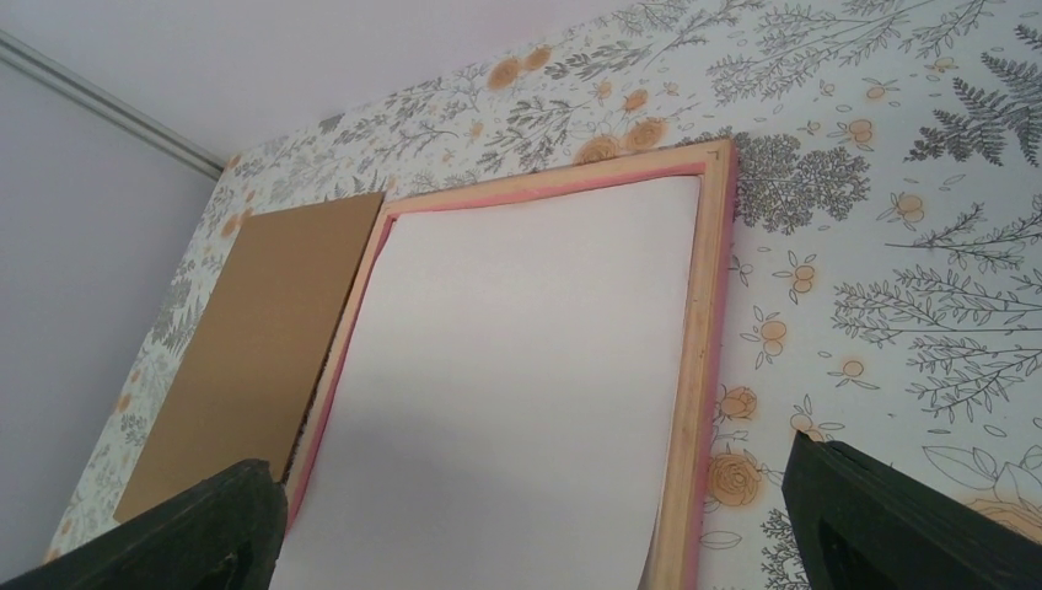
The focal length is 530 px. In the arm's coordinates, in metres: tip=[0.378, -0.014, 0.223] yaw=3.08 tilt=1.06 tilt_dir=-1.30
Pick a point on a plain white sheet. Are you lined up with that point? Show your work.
Plain white sheet: at (487, 484)
Where the gripper would land if lowered vertically: (765, 560)
Offset right in the picture: about -0.167 m
Offset up in the picture: about 0.052 m
Picture right, in the arm's axes = (cos(yaw), sin(yaw)) = (cos(3.08), sin(3.08)) = (-0.998, 0.062)
Picture up, in the arm's axes = (-sin(yaw), cos(yaw)) = (-0.062, -0.998)
Move = offset right * picture right + offset up * picture up = -0.167 * (-0.998, 0.062) + 0.052 * (-0.062, -0.998) = (0.163, -0.062) m
Target = tip + move = (0.378, -0.014) + (0.163, -0.062) = (0.541, -0.076) m
Length of the move = sqrt(0.163^2 + (-0.062)^2) = 0.174 m
Lined up (within 0.02 m)? 0.174 >= 0.02, so no
